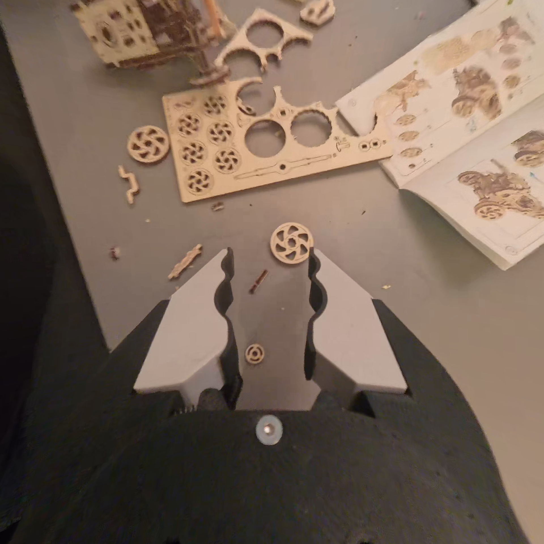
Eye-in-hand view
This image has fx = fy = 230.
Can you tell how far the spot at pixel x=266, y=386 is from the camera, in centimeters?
The spot at pixel x=266, y=386 lies at roughly 15.9 cm from the camera.
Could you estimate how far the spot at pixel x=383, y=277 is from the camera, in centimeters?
Looking through the camera, the spot at pixel x=383, y=277 is about 16.9 cm away.
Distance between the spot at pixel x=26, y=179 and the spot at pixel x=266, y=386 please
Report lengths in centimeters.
Straight-line distance, the spot at pixel x=26, y=179 to the spot at pixel x=266, y=386: 24.1 cm.
